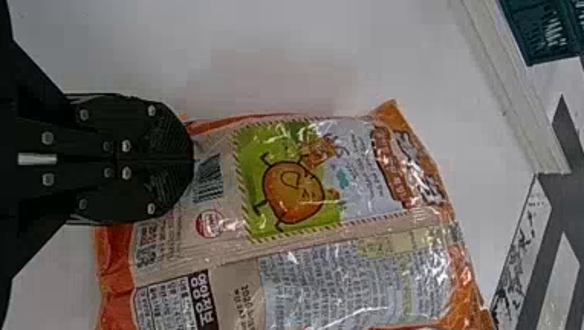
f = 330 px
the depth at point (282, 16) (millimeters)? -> Depth: 259 mm.
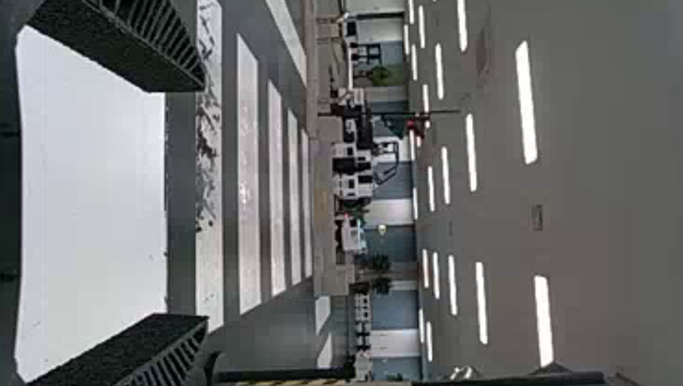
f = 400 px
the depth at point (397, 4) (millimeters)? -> Depth: 11740 mm.
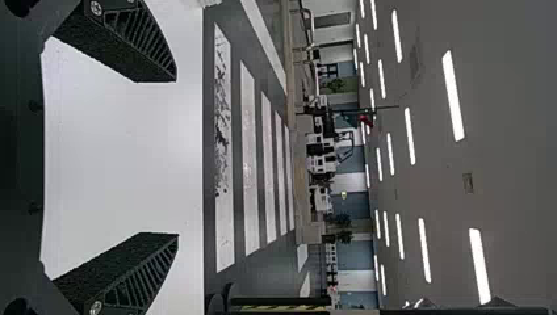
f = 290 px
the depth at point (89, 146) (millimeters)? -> Depth: 318 mm.
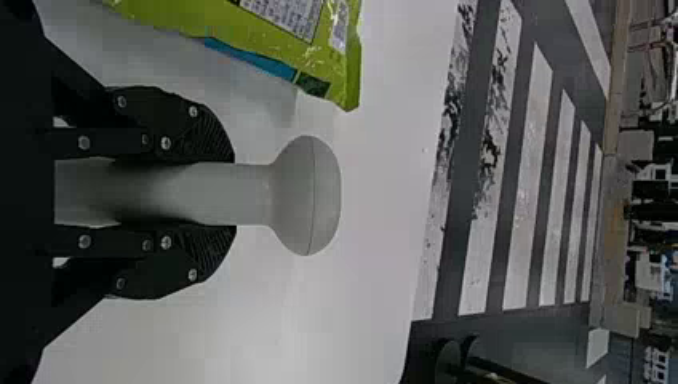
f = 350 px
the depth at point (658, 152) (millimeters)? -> Depth: 6902 mm.
